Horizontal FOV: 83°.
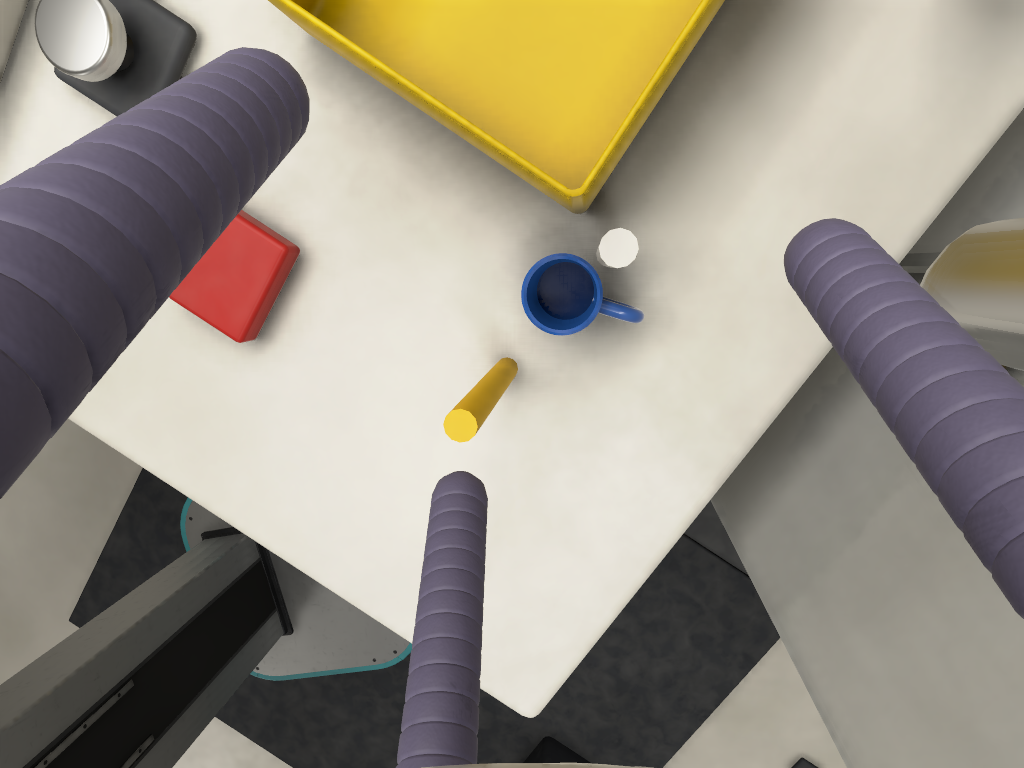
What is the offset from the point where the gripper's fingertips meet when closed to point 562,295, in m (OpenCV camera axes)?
(0.041, -0.056, 0.351)

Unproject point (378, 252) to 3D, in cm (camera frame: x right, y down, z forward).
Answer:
(-11.7, -11.6, 51.0)

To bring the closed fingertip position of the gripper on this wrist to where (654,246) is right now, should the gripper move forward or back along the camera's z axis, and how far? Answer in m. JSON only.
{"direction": "forward", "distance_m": 0.339}

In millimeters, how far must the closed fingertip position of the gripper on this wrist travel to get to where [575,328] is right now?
295

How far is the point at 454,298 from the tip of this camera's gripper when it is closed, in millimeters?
377

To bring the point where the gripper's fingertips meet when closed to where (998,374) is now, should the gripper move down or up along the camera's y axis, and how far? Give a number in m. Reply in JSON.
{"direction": "down", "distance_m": 0.018}

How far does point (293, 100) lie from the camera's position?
9.6cm

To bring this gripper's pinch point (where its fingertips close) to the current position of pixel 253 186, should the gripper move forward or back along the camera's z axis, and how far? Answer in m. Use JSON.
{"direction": "back", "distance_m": 0.057}

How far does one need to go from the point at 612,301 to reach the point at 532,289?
0.067 meters

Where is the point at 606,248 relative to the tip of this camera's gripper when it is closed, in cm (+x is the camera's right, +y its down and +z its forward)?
(5.1, -5.7, 18.5)

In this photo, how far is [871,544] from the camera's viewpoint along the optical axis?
460 mm

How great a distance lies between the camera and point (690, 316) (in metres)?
0.486

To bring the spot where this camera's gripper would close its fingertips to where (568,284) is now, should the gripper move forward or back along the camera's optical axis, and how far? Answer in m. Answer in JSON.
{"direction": "forward", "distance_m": 0.348}

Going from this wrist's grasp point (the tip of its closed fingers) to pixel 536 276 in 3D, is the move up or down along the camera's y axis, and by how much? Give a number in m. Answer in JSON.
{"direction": "up", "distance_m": 0.066}

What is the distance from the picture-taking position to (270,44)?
1.597ft

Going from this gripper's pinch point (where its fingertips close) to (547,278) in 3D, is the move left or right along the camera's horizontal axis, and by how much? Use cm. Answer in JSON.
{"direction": "right", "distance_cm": 2.8}

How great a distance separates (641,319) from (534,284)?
0.091 metres

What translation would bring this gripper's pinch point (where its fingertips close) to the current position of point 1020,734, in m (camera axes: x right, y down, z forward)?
(0.252, 0.194, 0.150)

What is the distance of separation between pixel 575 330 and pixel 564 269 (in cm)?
8.0

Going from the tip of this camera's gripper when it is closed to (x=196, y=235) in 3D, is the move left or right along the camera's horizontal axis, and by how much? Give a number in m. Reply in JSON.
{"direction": "left", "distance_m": 0.038}
